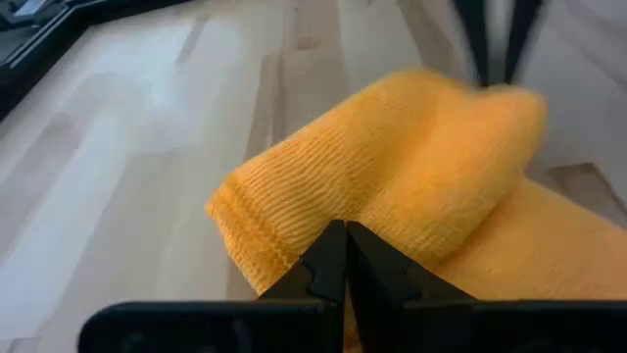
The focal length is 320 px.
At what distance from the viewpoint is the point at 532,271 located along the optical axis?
92mm

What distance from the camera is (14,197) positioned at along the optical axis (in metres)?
0.183

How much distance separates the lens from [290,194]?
10.7 centimetres

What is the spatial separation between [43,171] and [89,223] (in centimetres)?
7.0

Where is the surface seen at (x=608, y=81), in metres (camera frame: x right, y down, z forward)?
(0.130, -0.043, 0.139)

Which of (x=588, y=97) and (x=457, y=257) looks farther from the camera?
(x=588, y=97)

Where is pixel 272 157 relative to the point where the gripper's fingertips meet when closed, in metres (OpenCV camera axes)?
(-0.026, -0.027, 0.005)

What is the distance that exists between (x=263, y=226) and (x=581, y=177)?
0.117 meters

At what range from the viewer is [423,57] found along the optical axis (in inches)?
7.02

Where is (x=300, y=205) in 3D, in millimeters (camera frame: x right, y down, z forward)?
(-5, 9, 106)

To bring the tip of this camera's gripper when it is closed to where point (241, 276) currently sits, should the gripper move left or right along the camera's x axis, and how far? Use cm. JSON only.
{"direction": "left", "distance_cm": 3.9}

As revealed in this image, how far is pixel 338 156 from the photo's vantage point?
0.111 m

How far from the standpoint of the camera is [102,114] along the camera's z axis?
0.716 ft

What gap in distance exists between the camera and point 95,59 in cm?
27.9

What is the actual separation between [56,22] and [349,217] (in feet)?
1.272

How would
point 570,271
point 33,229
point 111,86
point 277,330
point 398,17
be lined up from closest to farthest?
point 277,330
point 570,271
point 33,229
point 398,17
point 111,86

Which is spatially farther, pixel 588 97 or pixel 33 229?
pixel 33 229

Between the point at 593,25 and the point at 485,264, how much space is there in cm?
15.6

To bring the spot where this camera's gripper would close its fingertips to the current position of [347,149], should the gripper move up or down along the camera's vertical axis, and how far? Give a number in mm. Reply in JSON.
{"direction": "up", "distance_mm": 29}

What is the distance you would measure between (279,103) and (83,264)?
12.4 cm

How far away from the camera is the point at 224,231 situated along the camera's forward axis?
11.1 centimetres

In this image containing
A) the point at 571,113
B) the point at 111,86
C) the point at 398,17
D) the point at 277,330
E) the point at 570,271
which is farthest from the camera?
the point at 111,86

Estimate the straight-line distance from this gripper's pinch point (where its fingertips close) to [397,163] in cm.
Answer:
3.1

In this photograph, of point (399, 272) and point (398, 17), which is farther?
point (398, 17)

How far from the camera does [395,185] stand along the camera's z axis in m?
0.108

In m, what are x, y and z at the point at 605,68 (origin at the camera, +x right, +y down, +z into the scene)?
(0.133, -0.051, 0.144)

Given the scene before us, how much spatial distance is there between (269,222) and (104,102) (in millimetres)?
199
